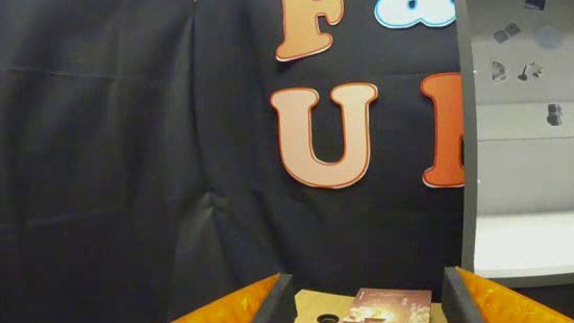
Prompt: Say which is nearer to the lens: the grey cabinet @ (571, 90) or the point at (106, 103).
Response: The grey cabinet @ (571, 90).

Prompt: The point at (405, 200): less than 200 cm from camera? (yes/no)
Response: Yes.

Prompt: From the camera, how far is the point at (357, 84)?
Response: 81.7 cm.

Prompt: Find the real distance, not the image one, between the point at (305, 127) and the point at (405, 200).
Response: 34.5 cm.

Prompt: Which is the far one, the point at (547, 56) or the point at (148, 201)?
Response: The point at (148, 201).

Prompt: How much distance separates the camera from the point at (305, 127)?
Response: 90.0 cm.

